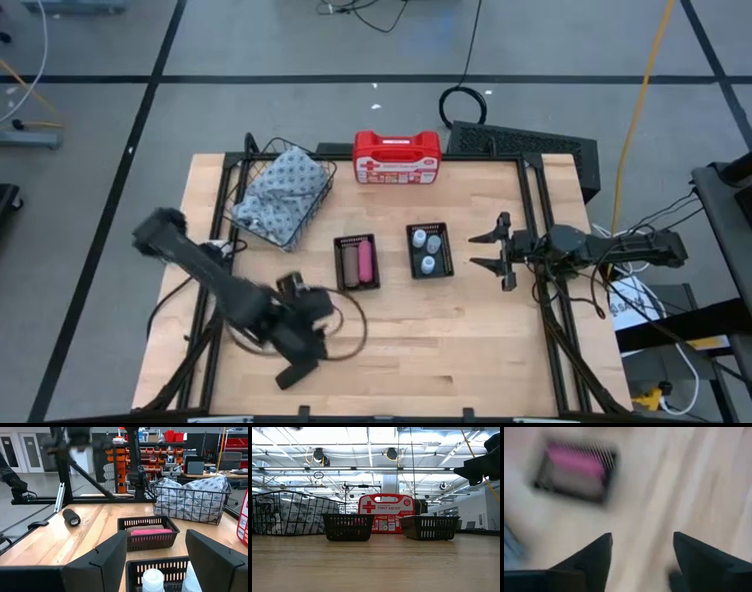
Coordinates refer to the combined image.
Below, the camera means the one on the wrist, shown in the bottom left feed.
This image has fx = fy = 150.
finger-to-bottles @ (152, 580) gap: 5.5 inches
